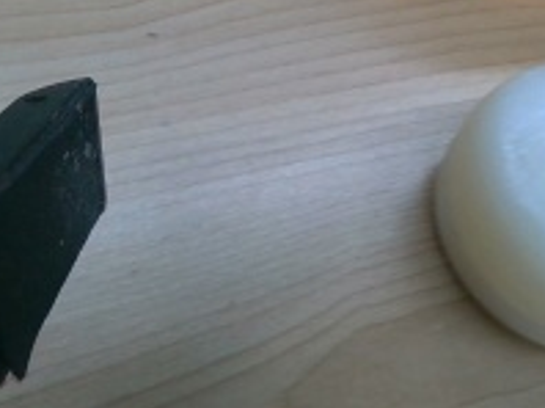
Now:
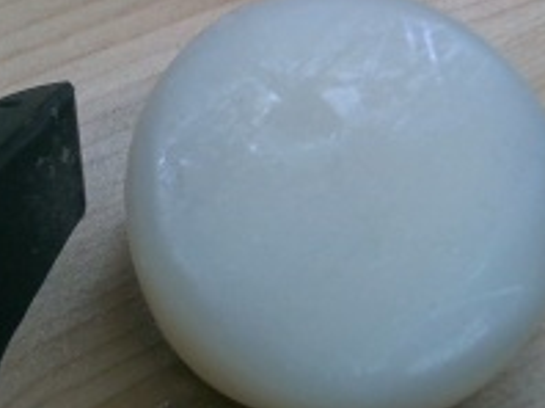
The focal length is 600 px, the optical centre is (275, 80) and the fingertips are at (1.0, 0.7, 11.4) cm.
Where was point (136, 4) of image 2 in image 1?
[402, 57]
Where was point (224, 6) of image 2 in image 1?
[462, 71]
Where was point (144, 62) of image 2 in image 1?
[411, 97]
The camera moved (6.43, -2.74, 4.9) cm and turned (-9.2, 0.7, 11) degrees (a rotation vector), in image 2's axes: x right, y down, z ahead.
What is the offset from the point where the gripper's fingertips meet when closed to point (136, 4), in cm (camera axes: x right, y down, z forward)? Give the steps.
Same point in image 1: (402, 57)
Lens distortion: small
Without the rotation = (402, 57) rotated by (9.2, -0.7, -11) degrees = (381, -64)
Parallax in x = 381 - 136 = 245 px
Pixels from centre = 381 - 275 = 106 px
Depth = (focal length * move right - pixels from centre * move ahead) / parallax = (600 * 6.43 - 106 * 4.9) / 245 = (3858 - 519.4) / 245 = 3338.6 / 245 = 13.6 cm
Right of the camera = (x - centre x) * depth / focal length = (136 - 275) * 13.6 / 600 = -3.2 cm
Down from the camera = (y - centre y) * depth / focal length = (4 - 80) * 13.6 / 600 = -1.7 cm
Offset = (right, down, depth) - fingertips = (-3.2, -1.7, 13.6) - (1.0, 0.7, 11.4) = (-4.2, -2.4, 2.2) cm
Between the fingers? no
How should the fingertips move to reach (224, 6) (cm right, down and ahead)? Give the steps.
Same point in image 1: (462, 71)
Lens distortion: small
Without the rotation = (462, 71) rotated by (9.2, -0.7, -11) degrees = (443, -61)
Parallax in x = 443 - 224 = 219 px
Pixels from centre = 443 - 275 = 168 px
Depth = (focal length * move right - pixels from centre * move ahead) / parallax = (600 * 6.43 - 168 * 4.9) / 219 = (3858 - 823.2) / 219 = 3034.8 / 219 = 13.9 cm
Right of the camera = (x - centre x) * depth / focal length = (224 - 275) * 13.9 / 600 = -1.2 cm
Down from the camera = (y - centre y) * depth / focal length = (6 - 80) * 13.9 / 600 = -1.7 cm
Offset = (right, down, depth) - fingertips = (-1.2, -1.7, 13.9) - (1.0, 0.7, 11.4) = (-2.2, -2.4, 2.5) cm
Between the fingers? no
